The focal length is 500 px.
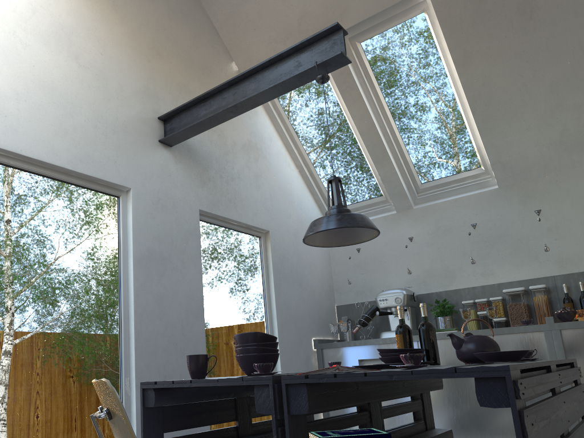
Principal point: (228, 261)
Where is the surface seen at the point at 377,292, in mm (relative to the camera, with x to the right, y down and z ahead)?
(1550, 324, 5255)

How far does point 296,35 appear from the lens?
4.49 meters

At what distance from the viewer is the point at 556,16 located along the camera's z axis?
12.0 feet

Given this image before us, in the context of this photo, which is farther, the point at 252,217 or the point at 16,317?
the point at 252,217

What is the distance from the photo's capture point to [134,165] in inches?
142

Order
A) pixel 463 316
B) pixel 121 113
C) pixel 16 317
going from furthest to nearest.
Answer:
pixel 463 316, pixel 121 113, pixel 16 317

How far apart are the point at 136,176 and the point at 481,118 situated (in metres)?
3.01

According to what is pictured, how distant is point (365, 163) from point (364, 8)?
1546 millimetres

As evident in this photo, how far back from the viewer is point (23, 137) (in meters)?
2.96

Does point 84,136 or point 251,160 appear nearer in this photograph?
point 84,136

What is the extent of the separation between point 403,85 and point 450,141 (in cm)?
70

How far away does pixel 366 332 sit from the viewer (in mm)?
5262

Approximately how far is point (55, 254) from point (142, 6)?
7.33 ft

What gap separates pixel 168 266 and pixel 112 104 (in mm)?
1221

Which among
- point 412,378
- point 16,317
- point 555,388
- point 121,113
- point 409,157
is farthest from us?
point 409,157

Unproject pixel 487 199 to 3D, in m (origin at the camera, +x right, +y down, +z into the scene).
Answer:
(2.41, -0.58, 4.67)

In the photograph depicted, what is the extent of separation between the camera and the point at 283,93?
3.27 metres

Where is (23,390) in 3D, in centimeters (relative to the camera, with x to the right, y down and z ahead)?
(-116, 72, 277)

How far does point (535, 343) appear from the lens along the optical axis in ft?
12.5

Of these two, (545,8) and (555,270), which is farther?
(555,270)

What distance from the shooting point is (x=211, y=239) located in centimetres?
423

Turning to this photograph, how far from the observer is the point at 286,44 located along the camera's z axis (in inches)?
180

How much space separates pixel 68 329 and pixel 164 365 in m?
0.74
